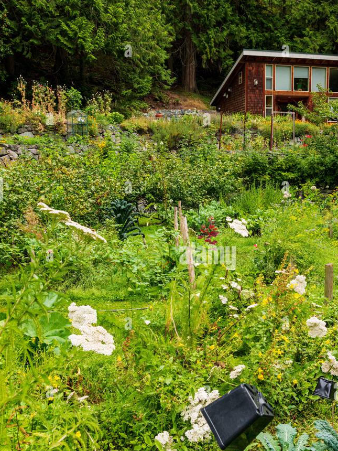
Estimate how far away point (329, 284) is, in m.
4.12
